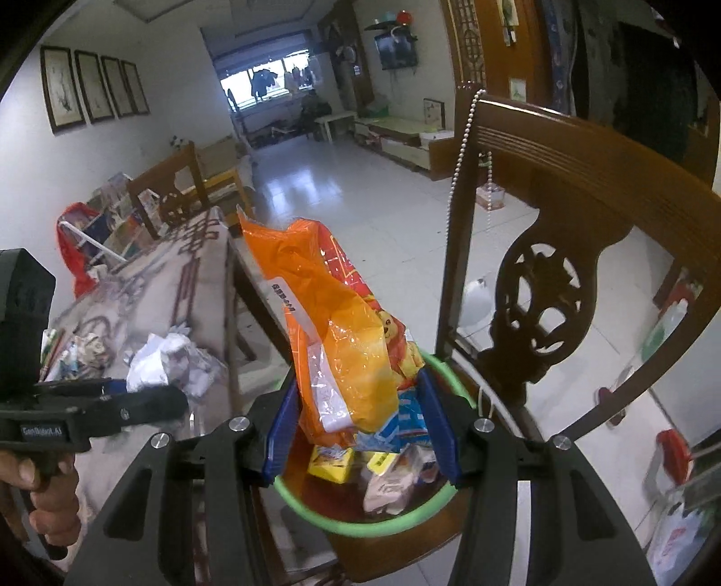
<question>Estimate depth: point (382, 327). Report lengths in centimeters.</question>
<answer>11.2 cm.</answer>
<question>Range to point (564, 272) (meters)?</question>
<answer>0.271 m.</answer>
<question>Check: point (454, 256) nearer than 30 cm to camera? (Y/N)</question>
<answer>N.</answer>
